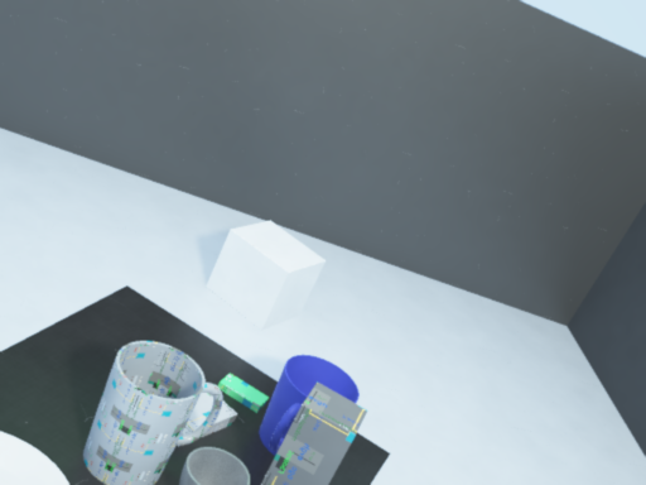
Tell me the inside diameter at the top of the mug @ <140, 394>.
about 3 inches

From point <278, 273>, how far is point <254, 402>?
about 8 inches

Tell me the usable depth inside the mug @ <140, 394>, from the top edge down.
about 5 inches

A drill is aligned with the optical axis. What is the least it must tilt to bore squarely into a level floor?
about 67 degrees

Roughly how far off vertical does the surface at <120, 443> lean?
about 2 degrees

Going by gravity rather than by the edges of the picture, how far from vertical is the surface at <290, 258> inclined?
about 90 degrees

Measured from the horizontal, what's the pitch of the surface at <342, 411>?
about 0 degrees

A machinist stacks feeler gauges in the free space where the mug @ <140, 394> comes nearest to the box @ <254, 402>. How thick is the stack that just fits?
about 5 inches

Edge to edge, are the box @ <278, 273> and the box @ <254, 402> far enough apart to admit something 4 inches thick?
yes

